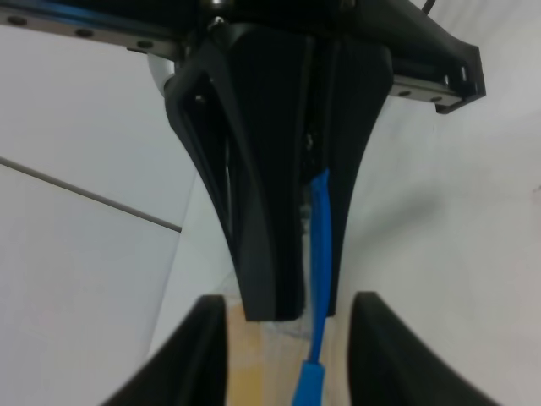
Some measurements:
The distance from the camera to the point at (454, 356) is 0.091 m.
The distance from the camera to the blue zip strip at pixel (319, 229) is 0.120 m.
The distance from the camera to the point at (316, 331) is 0.115 m.
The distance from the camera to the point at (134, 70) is 0.606 m.
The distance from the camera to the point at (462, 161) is 0.265 m.
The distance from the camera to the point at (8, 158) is 0.534 m.
